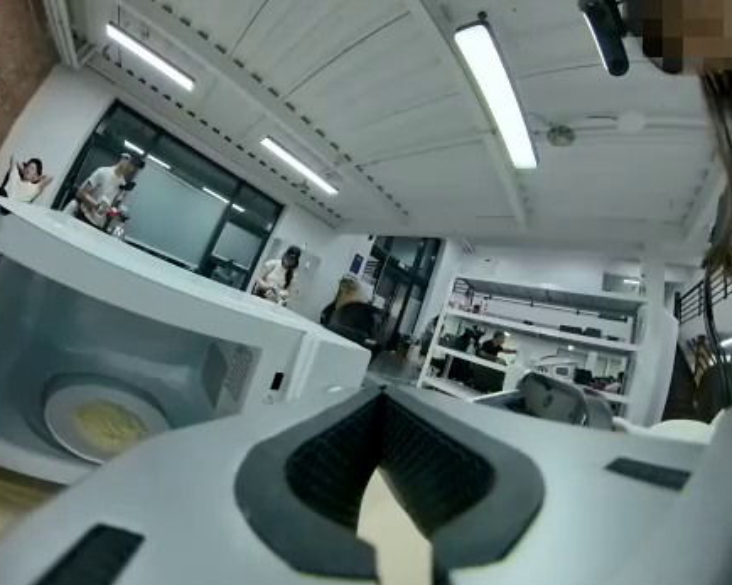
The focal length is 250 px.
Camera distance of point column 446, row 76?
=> 4.9 ft
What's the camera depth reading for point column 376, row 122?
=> 7.4 ft
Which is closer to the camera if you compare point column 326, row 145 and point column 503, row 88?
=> point column 503, row 88
